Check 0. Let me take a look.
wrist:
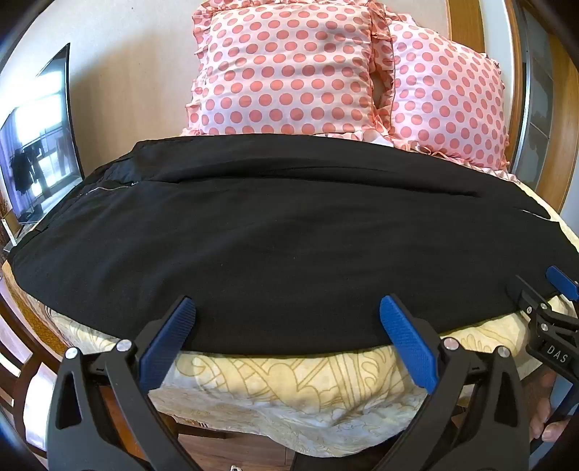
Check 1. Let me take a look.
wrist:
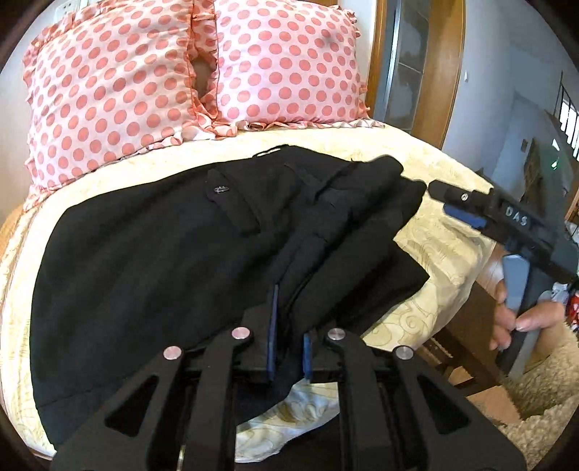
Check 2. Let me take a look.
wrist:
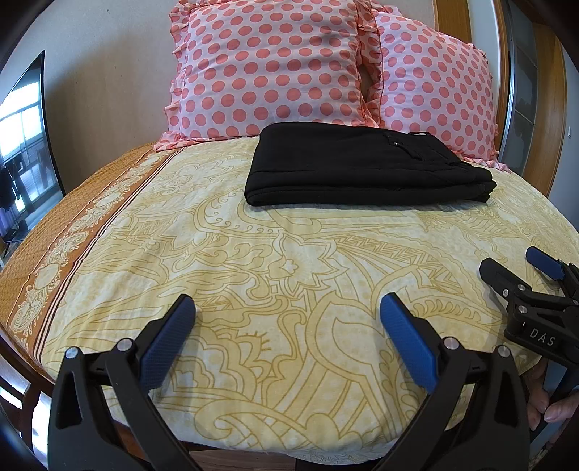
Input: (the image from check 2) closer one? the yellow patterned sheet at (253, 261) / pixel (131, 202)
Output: the yellow patterned sheet at (253, 261)
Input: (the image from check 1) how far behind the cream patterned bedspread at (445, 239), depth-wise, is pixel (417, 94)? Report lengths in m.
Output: approximately 1.034 m
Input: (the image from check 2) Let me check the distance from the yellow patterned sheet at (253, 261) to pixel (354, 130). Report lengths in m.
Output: approximately 0.314 m
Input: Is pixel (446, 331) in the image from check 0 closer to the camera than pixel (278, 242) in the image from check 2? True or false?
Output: true
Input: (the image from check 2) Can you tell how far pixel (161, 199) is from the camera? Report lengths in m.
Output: approximately 0.220 m
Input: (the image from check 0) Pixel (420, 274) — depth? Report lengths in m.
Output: approximately 0.130 m
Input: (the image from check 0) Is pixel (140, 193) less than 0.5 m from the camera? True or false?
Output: true
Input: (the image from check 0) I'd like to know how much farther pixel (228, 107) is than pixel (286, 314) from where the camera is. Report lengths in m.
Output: approximately 0.316 m
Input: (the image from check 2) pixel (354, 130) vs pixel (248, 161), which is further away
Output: pixel (354, 130)
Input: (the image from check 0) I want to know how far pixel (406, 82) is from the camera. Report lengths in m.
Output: approximately 0.388 m
